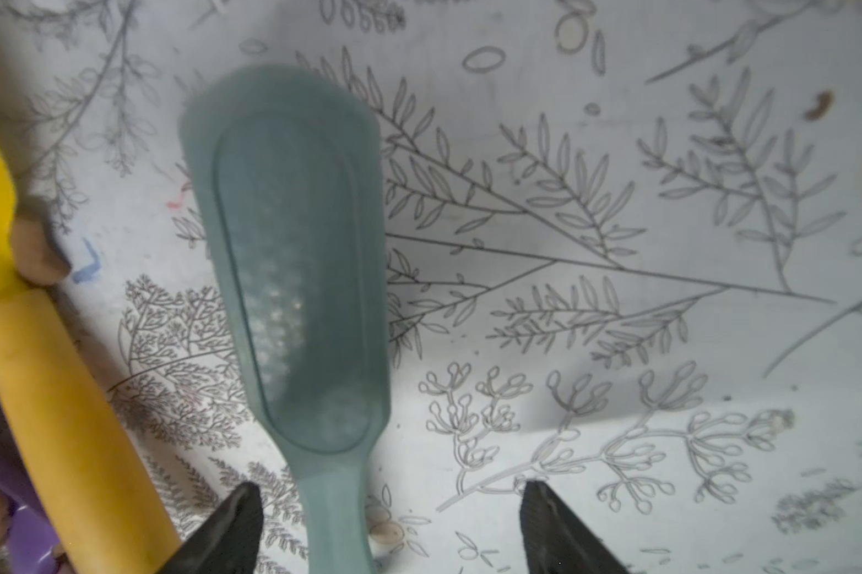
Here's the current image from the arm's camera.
Laterally, the yellow plastic hand trowel located at x=115, y=533 lies away from the gripper tips by 7.9 centimeters left.
